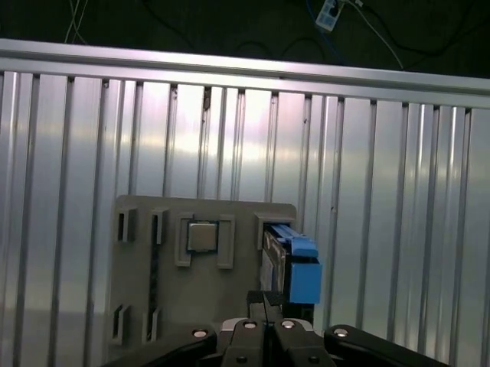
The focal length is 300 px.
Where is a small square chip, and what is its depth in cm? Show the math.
Pixel: (203, 238)
Endpoints: (201, 252), (203, 221)
Span in pixels = √((203 - 201)² + (252 - 221)²) = 31 px
Actual span ≈ 3.4 cm
Distance = focal length × actual span / span in pixels = 300 × 3.4 / 31 = 32.9 cm
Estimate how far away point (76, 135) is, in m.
0.351
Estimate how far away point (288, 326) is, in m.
0.114
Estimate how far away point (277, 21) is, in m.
1.196
